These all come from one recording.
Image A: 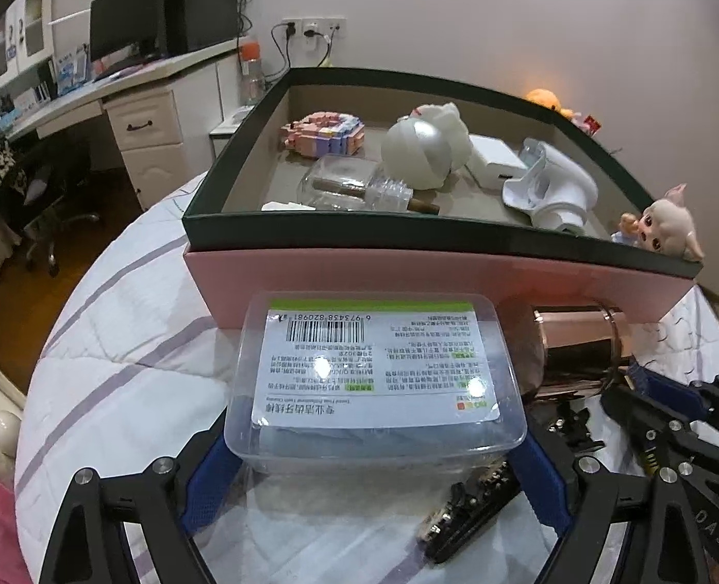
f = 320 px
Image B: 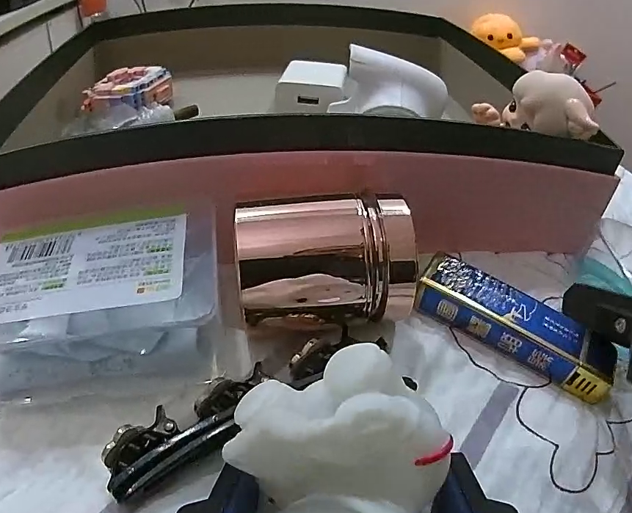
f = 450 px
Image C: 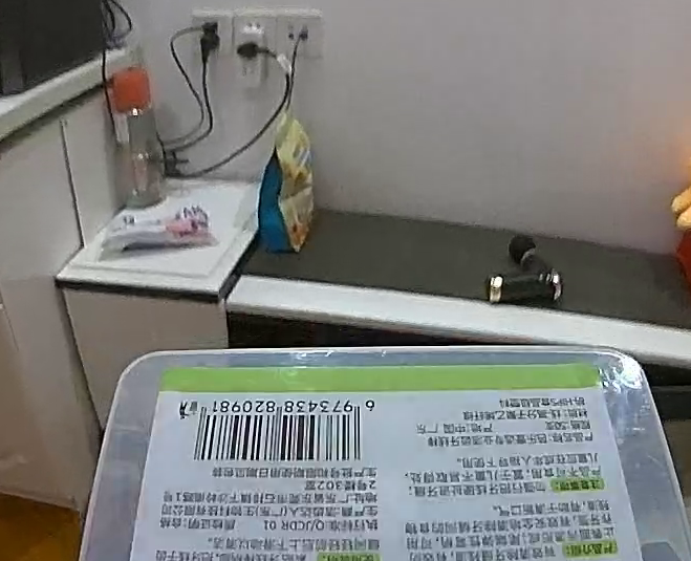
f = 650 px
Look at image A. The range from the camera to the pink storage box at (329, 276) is 107 millimeters.
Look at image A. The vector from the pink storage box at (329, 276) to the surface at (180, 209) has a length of 142 millimeters.
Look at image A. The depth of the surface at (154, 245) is 159 millimeters.
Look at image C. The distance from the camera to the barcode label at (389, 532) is 80 millimeters.
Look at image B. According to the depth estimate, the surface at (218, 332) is 146 millimeters from the camera.
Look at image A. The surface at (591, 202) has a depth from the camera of 160 millimeters.
